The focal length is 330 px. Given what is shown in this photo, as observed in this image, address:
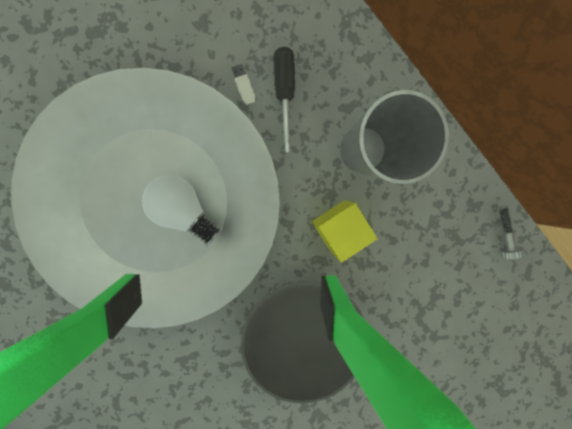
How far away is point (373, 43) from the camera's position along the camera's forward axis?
0.368m

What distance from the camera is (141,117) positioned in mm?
347

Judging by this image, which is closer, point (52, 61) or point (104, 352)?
point (52, 61)

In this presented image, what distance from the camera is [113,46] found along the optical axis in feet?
1.130

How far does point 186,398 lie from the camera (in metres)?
0.389

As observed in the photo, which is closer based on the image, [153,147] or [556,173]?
[153,147]

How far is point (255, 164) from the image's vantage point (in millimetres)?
354

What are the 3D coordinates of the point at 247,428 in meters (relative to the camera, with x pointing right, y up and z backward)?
(-0.046, -0.258, -0.400)

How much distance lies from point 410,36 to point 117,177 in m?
0.829

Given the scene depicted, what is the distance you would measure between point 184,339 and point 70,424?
16.3 centimetres

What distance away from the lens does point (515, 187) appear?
96.9 cm

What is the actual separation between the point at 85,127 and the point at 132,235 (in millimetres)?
121

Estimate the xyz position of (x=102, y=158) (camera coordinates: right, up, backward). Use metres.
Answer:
(-0.194, 0.060, -0.350)

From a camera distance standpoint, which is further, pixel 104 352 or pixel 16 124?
pixel 104 352

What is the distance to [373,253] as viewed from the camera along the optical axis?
1.286 ft

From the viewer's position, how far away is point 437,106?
273 mm

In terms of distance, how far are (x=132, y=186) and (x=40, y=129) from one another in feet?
0.328
